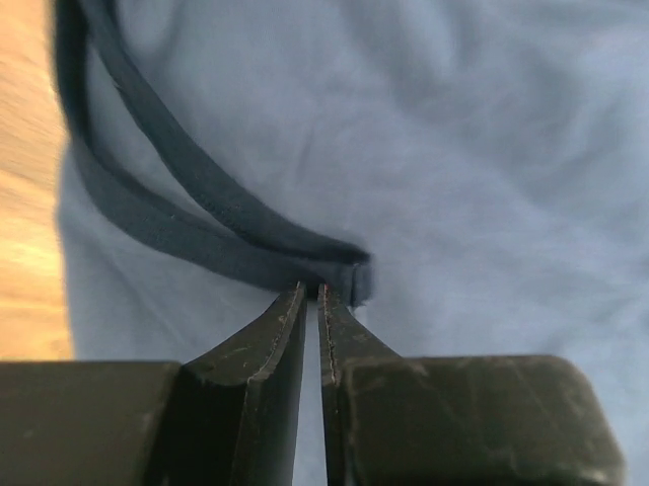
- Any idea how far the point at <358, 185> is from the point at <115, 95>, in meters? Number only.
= 0.085
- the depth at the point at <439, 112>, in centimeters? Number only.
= 14.6
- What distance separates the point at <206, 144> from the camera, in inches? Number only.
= 5.2
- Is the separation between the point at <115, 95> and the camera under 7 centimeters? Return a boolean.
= false
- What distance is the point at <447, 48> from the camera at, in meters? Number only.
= 0.138
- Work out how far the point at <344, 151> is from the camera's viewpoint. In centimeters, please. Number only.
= 14.2
